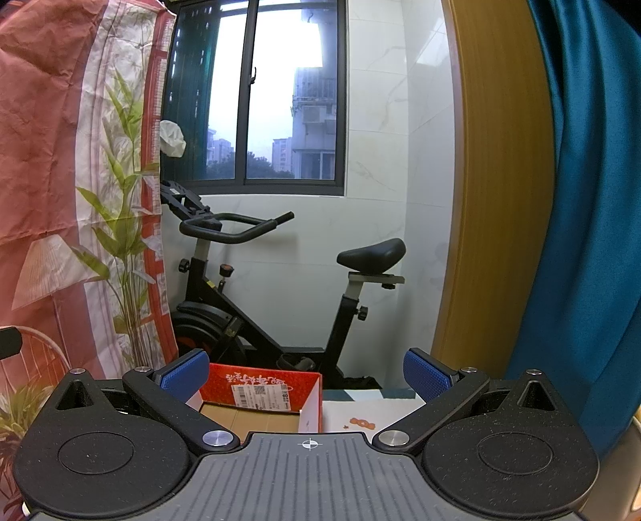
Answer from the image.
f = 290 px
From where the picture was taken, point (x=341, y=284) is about one hundred thirty-five centimetres away.
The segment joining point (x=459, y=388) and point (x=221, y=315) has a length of one hundred ten centimetres.
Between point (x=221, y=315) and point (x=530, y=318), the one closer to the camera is point (x=530, y=318).
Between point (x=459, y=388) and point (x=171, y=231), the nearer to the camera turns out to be point (x=459, y=388).
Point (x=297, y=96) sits one hundred twenty-eight centimetres from the camera.
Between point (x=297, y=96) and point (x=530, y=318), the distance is one hundred thirty-seven centimetres.
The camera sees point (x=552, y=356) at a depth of thirty-six centimetres.
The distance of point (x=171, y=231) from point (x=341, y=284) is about eighty-five centimetres.
